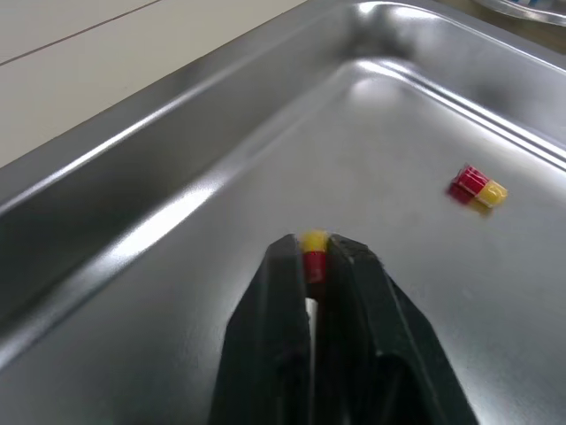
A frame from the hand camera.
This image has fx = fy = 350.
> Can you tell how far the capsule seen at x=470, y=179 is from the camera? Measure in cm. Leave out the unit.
12
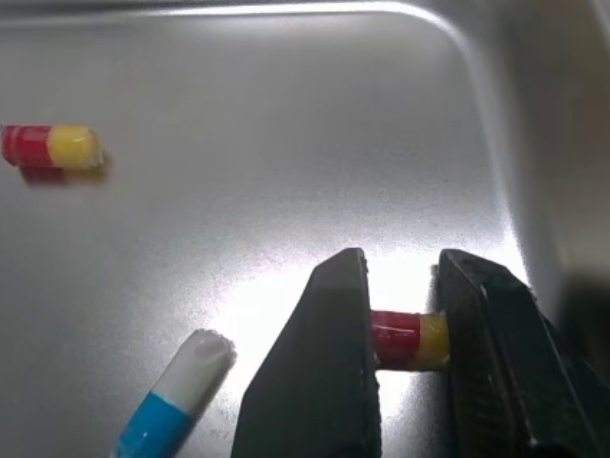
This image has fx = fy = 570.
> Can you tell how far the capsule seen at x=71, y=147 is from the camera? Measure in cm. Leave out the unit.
11
